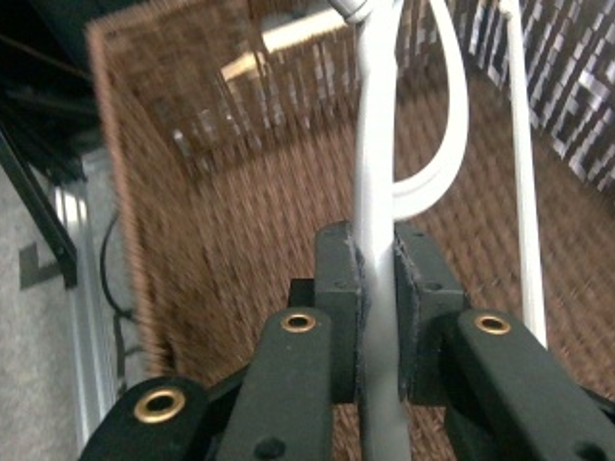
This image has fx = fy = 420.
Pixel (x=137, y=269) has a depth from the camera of 16 cm.
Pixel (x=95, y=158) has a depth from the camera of 126 cm.
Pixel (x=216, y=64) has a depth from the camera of 27 cm.
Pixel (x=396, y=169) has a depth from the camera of 30 cm.
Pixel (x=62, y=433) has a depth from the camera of 91 cm.
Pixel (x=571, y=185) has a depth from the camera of 27 cm.
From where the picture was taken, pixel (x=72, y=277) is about 109 cm away.
